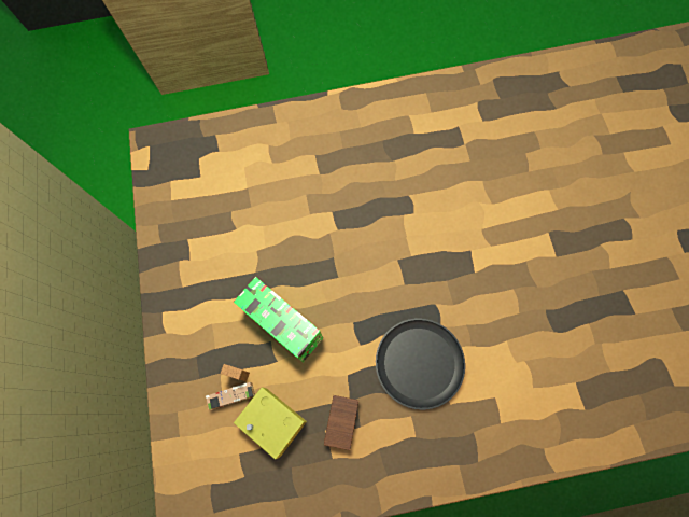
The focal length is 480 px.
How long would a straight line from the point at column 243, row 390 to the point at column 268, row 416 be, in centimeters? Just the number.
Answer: 8.5
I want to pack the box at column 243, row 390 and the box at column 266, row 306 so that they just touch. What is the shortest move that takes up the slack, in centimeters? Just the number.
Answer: 9.9
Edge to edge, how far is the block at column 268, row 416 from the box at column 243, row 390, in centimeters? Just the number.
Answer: 0.9
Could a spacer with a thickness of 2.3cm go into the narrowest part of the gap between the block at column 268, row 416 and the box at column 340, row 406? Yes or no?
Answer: yes
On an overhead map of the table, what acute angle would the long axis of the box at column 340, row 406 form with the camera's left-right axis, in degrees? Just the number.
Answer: 79
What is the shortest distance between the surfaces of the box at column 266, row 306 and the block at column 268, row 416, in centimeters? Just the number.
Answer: 8.7
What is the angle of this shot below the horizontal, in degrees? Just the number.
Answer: 72
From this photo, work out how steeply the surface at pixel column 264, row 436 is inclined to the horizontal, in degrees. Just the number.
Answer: 0
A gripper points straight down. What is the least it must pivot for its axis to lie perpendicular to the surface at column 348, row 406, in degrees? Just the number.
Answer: 0
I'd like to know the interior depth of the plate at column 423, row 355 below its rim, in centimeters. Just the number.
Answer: 1.3
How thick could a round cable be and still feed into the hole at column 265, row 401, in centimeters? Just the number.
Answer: 1.8
